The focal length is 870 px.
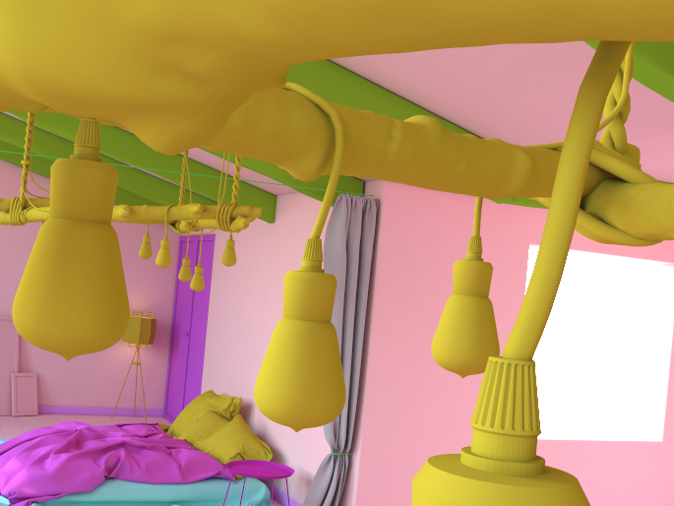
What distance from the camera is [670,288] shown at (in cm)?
818

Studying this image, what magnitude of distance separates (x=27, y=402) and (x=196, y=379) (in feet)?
7.61

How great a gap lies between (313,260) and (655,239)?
647 millimetres

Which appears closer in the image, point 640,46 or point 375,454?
point 640,46

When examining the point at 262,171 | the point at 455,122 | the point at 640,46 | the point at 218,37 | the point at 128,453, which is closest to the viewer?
the point at 218,37

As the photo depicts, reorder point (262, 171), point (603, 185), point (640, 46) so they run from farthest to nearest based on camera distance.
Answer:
point (262, 171), point (640, 46), point (603, 185)

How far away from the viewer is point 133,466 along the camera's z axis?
7543mm

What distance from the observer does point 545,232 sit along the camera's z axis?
305 mm

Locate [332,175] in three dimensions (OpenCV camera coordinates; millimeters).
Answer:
(-6, -84, 958)

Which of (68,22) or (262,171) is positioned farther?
(262,171)

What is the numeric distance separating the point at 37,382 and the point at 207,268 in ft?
9.34

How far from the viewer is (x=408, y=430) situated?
22.7 ft

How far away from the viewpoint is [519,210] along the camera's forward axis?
7.37 metres

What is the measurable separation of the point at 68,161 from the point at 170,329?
11718 mm

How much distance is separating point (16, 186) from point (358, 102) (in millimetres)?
7809

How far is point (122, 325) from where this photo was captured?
2.48 feet

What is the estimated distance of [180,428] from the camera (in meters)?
9.07

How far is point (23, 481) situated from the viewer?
709 centimetres

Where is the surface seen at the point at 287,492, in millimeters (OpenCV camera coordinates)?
(-429, 2090, 7523)

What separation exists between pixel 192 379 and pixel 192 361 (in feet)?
0.76

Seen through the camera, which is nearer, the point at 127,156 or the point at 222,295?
the point at 127,156

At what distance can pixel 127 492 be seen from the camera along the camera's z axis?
291 inches

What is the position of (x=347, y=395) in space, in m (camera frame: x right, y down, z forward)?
(0.08, 1.10, 6.75)
